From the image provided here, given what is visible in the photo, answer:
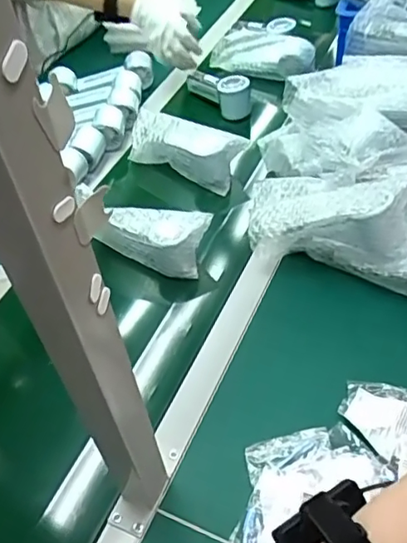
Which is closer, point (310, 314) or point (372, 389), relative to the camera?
point (372, 389)

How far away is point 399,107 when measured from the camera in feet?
2.42

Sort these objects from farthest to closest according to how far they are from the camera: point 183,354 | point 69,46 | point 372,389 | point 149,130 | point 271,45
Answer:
point 69,46 → point 271,45 → point 149,130 → point 183,354 → point 372,389

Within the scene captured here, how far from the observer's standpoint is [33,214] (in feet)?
0.88

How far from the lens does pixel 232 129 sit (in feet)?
3.44

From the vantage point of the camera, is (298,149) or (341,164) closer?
(341,164)

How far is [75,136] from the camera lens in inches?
37.13

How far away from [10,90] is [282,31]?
971 mm

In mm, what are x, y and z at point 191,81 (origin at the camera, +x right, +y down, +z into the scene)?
(-24, -359, 1071)

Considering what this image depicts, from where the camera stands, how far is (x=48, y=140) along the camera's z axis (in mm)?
268

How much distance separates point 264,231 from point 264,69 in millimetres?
494

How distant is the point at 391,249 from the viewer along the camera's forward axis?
2.263ft

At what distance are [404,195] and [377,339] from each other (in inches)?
7.43

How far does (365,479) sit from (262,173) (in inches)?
20.64

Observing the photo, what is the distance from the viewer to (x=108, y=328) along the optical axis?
1.177ft

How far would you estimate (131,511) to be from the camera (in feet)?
1.80

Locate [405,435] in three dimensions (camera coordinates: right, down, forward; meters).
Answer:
(0.209, 0.170, 0.570)

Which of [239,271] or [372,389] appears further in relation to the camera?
[239,271]

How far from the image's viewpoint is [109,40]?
1.23 m

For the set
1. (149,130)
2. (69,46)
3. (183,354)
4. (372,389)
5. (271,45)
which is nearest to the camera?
(372,389)

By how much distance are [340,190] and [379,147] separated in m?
0.07

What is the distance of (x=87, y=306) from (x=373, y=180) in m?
0.49

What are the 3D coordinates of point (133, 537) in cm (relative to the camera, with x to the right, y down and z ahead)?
(-7.0, 26.6, 53.2)
